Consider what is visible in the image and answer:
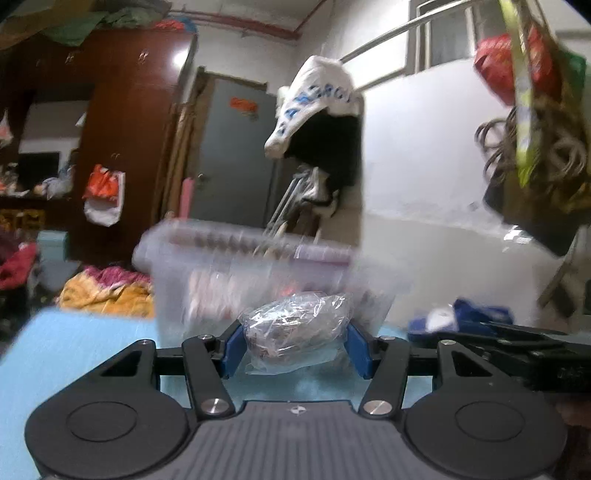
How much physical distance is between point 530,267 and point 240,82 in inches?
116.14

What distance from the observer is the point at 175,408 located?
0.197ft

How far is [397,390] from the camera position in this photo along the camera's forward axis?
0.069 metres

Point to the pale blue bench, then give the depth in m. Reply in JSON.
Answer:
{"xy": [85, 336], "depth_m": 0.243}

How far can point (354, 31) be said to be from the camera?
1.417 metres

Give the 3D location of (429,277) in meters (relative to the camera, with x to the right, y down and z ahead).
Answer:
(0.474, 0.057, 0.888)

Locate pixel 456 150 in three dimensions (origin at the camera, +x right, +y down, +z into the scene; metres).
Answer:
(0.566, -0.387, 0.788)

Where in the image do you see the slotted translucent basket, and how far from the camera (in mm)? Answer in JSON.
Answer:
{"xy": [207, 273], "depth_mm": 210}

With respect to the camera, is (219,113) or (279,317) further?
(219,113)

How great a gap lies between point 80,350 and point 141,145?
2193mm

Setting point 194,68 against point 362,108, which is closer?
point 362,108

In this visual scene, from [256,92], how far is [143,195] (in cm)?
149.4

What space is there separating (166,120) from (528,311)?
2513mm

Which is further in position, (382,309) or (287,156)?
(287,156)

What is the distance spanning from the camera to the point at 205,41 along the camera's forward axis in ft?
7.132

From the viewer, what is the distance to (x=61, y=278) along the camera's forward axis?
2.849 ft

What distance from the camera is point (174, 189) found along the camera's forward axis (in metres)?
2.355

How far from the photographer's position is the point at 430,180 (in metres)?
0.906

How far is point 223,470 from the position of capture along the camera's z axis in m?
0.045
